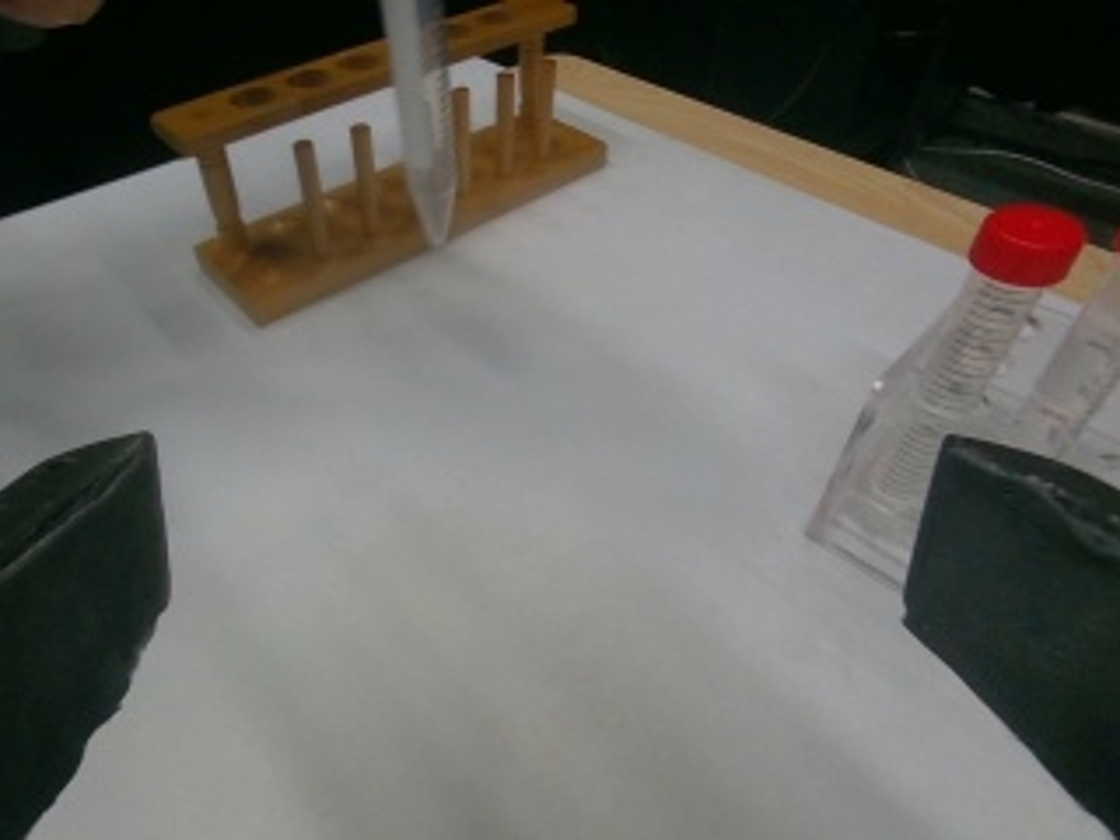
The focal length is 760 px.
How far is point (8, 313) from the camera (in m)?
0.384
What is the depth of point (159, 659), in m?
0.246
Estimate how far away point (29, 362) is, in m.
0.357
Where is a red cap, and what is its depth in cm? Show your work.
Pixel: (1034, 236)
Edge pixels: (1008, 282), (1046, 207)
Span in the image = √((1046 - 1008)² + (282 - 207)²) = 84 px
Real span ≈ 2.1 cm
Depth = focal length × real span / span in the image = 760 × 2.1 / 84 = 19.0 cm
